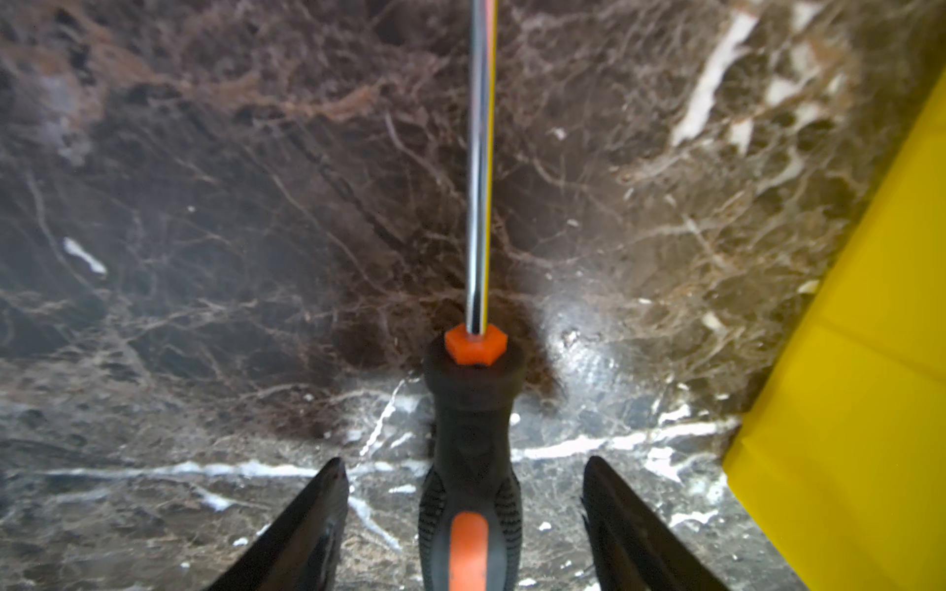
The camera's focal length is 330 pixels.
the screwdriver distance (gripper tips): 4.0 centimetres
